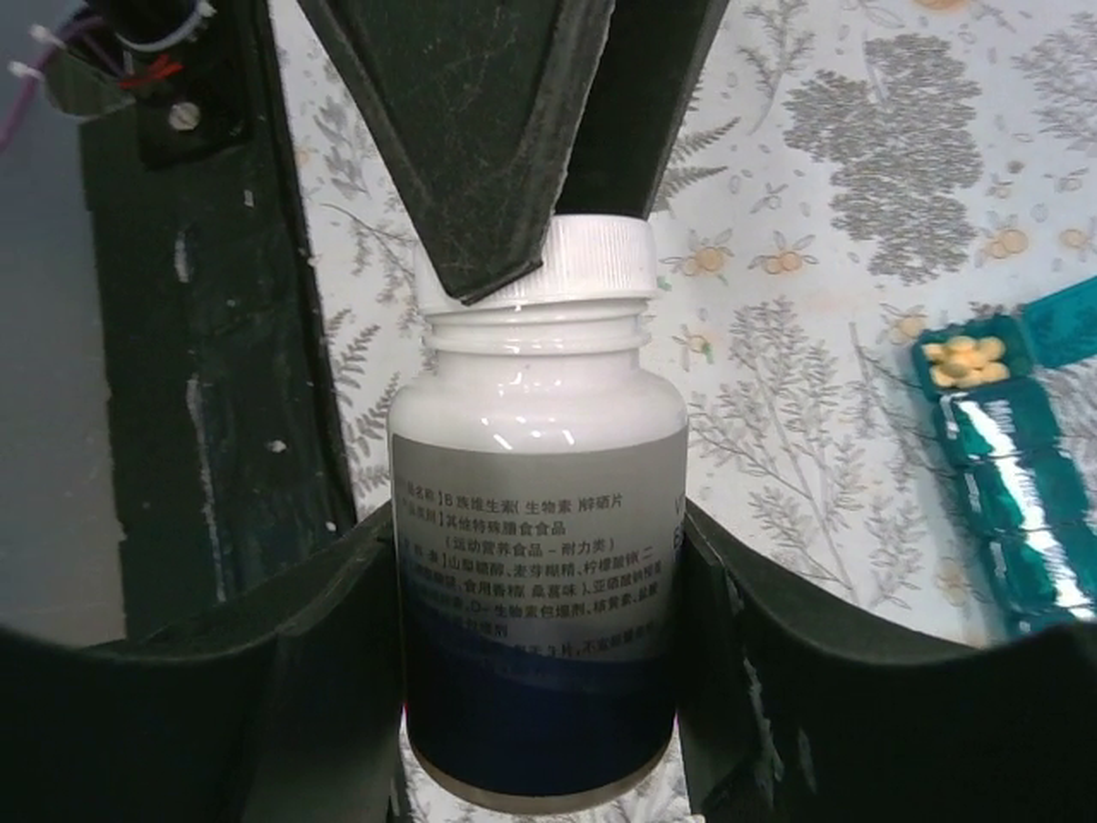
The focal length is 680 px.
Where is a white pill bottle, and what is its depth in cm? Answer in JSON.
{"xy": [539, 446], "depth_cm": 9.2}
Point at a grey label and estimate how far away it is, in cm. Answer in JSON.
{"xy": [545, 552], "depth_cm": 9.5}
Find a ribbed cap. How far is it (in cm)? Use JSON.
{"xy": [600, 256], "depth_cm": 9.5}
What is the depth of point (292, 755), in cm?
7.2
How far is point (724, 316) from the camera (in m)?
0.31
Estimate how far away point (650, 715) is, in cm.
10.9
